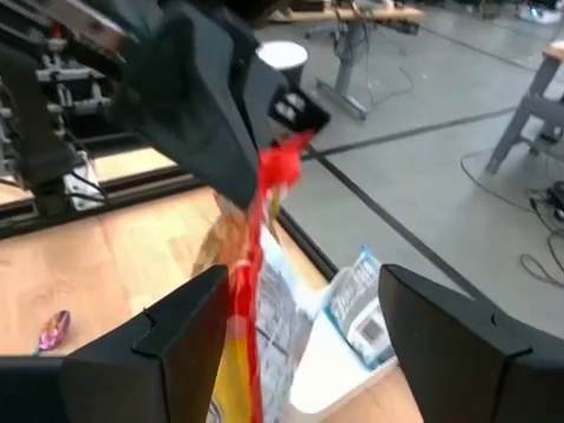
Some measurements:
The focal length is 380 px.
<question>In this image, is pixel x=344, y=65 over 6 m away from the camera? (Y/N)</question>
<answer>N.</answer>
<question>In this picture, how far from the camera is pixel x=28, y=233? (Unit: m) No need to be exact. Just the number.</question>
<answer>0.6</answer>
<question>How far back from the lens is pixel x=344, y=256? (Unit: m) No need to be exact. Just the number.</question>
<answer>1.9</answer>
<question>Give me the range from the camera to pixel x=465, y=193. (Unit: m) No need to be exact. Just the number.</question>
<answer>2.5</answer>
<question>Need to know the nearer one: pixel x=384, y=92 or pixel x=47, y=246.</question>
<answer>pixel x=47, y=246</answer>
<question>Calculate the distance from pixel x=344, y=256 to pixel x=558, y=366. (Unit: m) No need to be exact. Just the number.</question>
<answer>1.9</answer>
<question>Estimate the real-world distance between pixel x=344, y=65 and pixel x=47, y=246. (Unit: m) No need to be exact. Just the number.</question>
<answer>3.0</answer>
